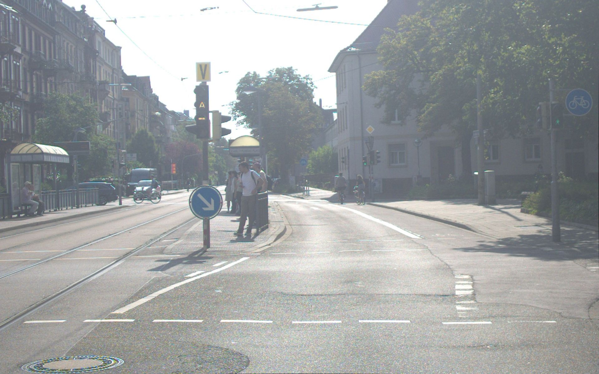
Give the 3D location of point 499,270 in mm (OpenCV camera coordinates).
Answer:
(3136, 1338, 16578)

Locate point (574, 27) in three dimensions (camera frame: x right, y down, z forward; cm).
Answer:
(701, -393, 2709)

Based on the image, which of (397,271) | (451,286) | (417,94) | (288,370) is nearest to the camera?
(288,370)

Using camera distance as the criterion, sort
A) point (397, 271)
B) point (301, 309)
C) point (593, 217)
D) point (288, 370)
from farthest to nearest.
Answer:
point (593, 217)
point (397, 271)
point (301, 309)
point (288, 370)

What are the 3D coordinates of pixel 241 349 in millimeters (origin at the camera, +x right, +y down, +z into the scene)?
(-480, 1424, 9201)

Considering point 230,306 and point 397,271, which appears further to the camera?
point 397,271

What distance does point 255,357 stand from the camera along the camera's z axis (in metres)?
8.71

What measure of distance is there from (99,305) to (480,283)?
5.26 m

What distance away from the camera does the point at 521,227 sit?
28.7m

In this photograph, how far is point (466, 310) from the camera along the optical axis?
1180 cm

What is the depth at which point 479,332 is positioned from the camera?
10205mm

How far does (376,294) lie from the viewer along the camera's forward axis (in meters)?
13.4

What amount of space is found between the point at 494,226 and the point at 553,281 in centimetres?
1439

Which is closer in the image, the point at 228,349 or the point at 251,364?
the point at 251,364

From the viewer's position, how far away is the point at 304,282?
1510 cm

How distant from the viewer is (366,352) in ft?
29.6

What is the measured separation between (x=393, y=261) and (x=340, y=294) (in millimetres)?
4978

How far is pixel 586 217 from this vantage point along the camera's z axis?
2796cm

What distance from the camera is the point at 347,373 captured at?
26.5 ft

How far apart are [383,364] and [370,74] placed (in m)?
69.1

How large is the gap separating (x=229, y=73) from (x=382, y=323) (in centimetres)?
1169

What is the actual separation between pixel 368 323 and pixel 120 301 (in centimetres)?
350

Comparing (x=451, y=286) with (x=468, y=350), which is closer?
(x=468, y=350)
